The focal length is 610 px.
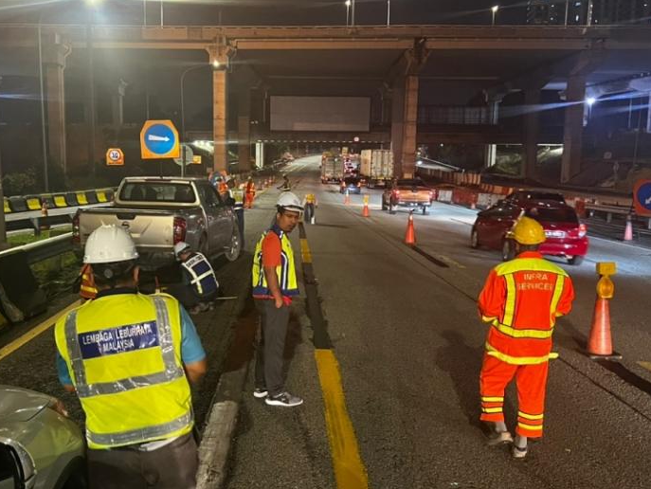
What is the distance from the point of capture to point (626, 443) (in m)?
4.90

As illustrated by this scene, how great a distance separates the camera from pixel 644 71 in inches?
2669

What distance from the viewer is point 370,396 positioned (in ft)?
18.6

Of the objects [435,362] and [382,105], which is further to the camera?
[382,105]

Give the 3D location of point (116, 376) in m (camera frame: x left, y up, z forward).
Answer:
(0.90, -0.57, 2.56)

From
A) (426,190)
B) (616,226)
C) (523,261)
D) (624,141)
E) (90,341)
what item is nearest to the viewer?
(90,341)

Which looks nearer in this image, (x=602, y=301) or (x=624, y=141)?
(x=602, y=301)

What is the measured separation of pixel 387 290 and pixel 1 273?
614cm

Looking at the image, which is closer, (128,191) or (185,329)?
(185,329)

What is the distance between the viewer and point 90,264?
2.62m

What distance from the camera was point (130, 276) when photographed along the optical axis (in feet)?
8.74

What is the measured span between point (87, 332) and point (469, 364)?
4988mm

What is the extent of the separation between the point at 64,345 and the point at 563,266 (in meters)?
13.7

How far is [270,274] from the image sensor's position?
5204mm

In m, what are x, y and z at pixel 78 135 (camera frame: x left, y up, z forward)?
(25.92, 11.38, 61.96)

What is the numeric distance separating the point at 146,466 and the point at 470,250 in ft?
48.6

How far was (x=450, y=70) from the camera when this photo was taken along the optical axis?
63.3m

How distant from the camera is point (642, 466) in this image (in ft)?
14.9

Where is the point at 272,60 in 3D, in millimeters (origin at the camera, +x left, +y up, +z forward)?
(5084, 17595, 57682)

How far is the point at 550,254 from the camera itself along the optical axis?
14.9 meters

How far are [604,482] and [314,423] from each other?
2.10m

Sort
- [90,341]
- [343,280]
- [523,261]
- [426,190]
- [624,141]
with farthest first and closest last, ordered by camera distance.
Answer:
[624,141] → [426,190] → [343,280] → [523,261] → [90,341]

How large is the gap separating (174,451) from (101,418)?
35 centimetres
